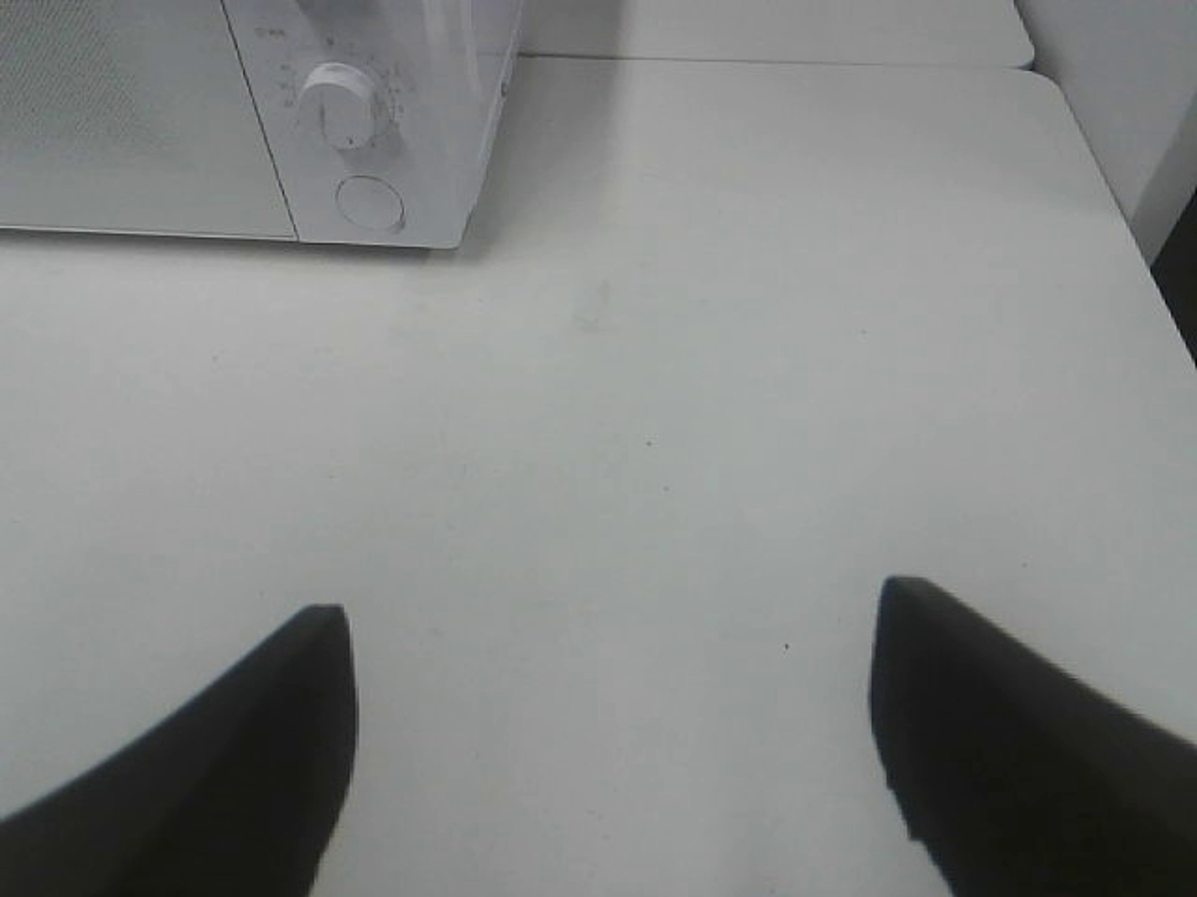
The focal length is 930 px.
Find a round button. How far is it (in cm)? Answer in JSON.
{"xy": [367, 200], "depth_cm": 49.5}
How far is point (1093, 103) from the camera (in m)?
0.595
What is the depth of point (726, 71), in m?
0.659
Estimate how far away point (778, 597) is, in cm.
39.0
